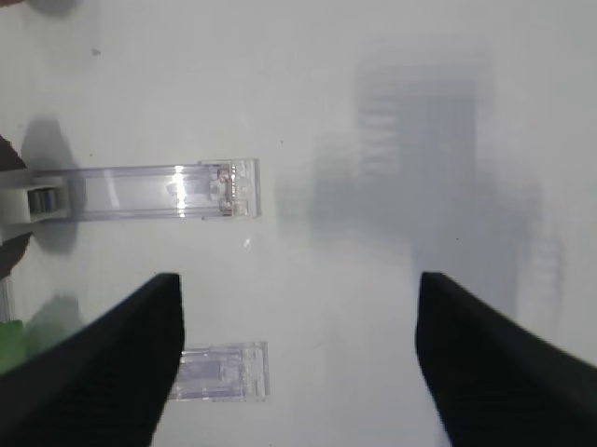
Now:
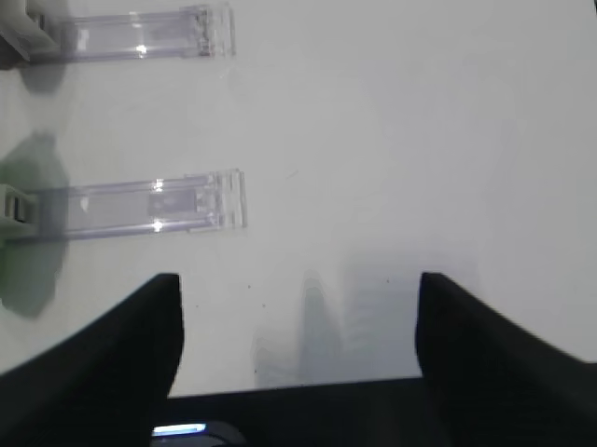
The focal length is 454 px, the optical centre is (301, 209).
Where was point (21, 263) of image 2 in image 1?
hidden
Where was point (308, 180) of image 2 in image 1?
[330, 351]
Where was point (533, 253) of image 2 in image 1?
hidden
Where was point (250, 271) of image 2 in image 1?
[273, 432]
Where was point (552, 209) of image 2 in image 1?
hidden
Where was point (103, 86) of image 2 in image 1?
[120, 248]
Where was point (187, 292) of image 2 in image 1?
out of view
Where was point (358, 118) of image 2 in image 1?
[386, 290]
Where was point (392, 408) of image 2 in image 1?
out of view
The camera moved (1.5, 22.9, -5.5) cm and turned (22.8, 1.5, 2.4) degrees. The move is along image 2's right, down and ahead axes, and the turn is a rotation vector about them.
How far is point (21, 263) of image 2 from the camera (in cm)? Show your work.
Match in image 1: hidden, so can't triangulate
Depth ~ 28.6 cm
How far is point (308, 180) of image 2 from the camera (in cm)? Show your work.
Match in image 1: (330, 351)
Lens distortion: small
Without the rotation = (330, 351) rotated by (-22.8, -1.5, -2.4) degrees = (335, 590)
Disparity in y = 590 - 180 = 410 px
Pixels from centre = 590 - 209 = 381 px
Depth = (focal length * move down - pixels from centre * move ahead) / disparity = (454 * 22.9 - 381 * (-5.5)) / 410 = (10396.6 - (-2095.5)) / 410 = 12492.1 / 410 = 30.5 cm
